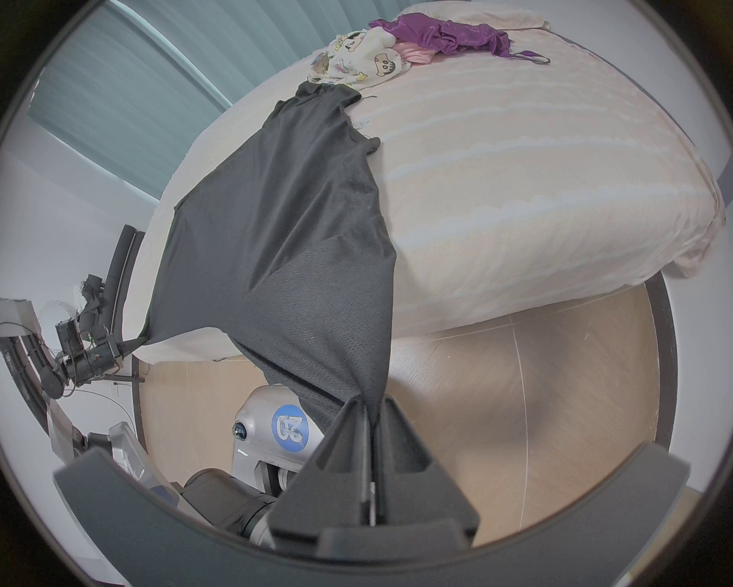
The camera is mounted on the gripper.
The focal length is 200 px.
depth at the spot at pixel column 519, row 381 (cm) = 42.1
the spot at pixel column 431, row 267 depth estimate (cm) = 16.6
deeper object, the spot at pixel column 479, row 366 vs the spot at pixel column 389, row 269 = spot at pixel column 479, row 366
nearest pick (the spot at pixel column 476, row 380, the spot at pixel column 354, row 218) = spot at pixel column 354, row 218
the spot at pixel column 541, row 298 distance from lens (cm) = 19.7
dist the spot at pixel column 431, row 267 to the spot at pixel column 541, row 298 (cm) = 16.6
